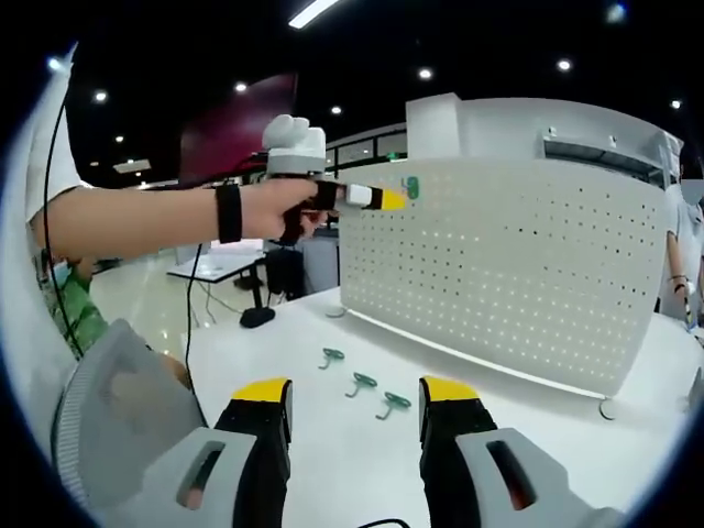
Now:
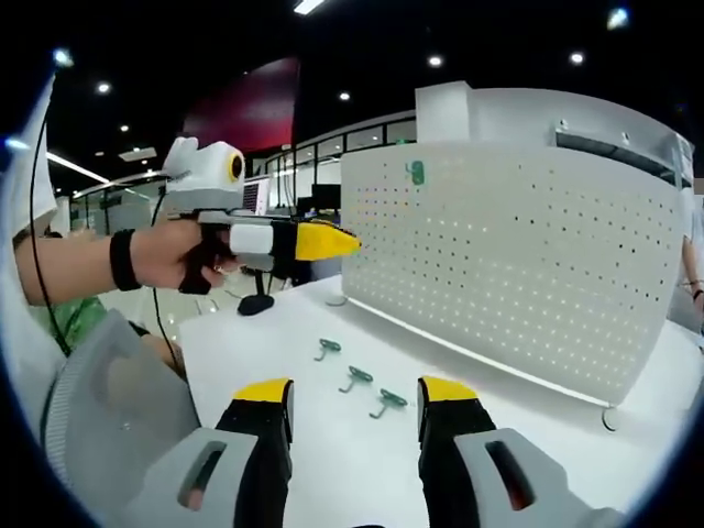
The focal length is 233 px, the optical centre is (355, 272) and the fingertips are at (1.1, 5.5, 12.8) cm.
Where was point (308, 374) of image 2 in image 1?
[314, 381]
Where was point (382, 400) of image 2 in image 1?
[387, 403]
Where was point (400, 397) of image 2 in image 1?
[404, 399]
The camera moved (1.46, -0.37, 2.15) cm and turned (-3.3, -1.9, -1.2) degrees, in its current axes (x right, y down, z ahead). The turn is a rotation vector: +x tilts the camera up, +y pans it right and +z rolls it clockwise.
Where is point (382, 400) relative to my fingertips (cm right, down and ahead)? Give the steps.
In image 1: (387, 403)
Lens distortion: too large to triangulate
Estimated depth ≈ 29.4 cm
Right of the camera ≈ 3.8 cm
Down from the camera ≈ 18.3 cm
From the fingertips = (right, down, depth) − fingertips = (3.8, 18.3, 29.4) − (1.1, 5.5, 12.8) = (2.7, 12.8, 16.6) cm
Between the fingers? no
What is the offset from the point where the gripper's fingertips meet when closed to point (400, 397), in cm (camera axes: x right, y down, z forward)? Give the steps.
In image 1: (404, 399)
Lens distortion: too large to triangulate
Estimated depth ≈ 27.8 cm
Right of the camera ≈ 6.1 cm
Down from the camera ≈ 17.0 cm
From the fingertips = (right, down, depth) − fingertips = (6.1, 17.0, 27.8) − (1.1, 5.5, 12.8) = (5.0, 11.5, 15.0) cm
Between the fingers? no
